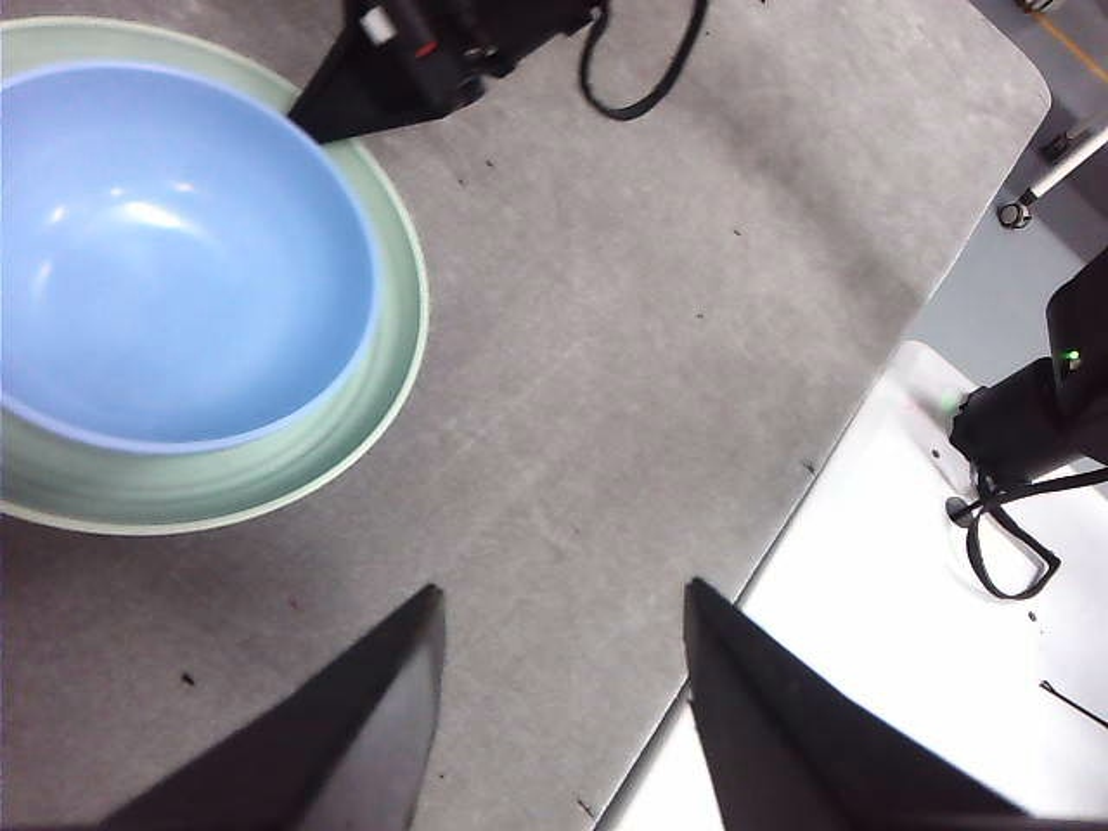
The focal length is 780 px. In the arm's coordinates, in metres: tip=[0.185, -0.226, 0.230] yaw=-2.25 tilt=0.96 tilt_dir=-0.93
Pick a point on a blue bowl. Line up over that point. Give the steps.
Blue bowl: at (191, 267)
Spot straight below the gripper: (382, 779)
Offset right in the image ≈ -0.103 m
Offset up in the image ≈ 0.174 m
Image right, in the arm's axes = (cos(yaw), sin(yaw)) = (cos(-2.25), sin(-2.25)) = (-0.628, -0.778)
Image up, in the arm's axes = (-sin(yaw), cos(yaw)) = (0.778, -0.628)
Move = offset right × image right + offset up × image up = -0.103 × (-0.628, -0.778) + 0.174 × (0.778, -0.628) = (0.200, -0.029) m
Target = tip + move = (0.185, -0.226) + (0.200, -0.029) = (0.385, -0.255) m
Length of the move = √(0.200² + (-0.029)²) = 0.202 m
Lined up before moving (within 0.02 m)? 0.202 ≥ 0.02, so no
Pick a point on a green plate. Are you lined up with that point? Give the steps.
Green plate: at (63, 483)
Spot straight below the gripper: (382, 779)
Offset right in the image ≈ -0.120 m
Offset up in the image ≈ 0.078 m
Image right, in the arm's axes = (cos(yaw), sin(yaw)) = (cos(-2.25), sin(-2.25)) = (-0.628, -0.778)
Image up, in the arm's axes = (-sin(yaw), cos(yaw)) = (0.778, -0.628)
Move = offset right × image right + offset up × image up = -0.120 × (-0.628, -0.778) + 0.078 × (0.778, -0.628) = (0.136, 0.044) m
Target = tip + move = (0.185, -0.226) + (0.136, 0.044) = (0.321, -0.182) m
Length of the move = √(0.136² + 0.044²) = 0.143 m
Lined up (within 0.02 m)? 0.143 ≥ 0.02, so no
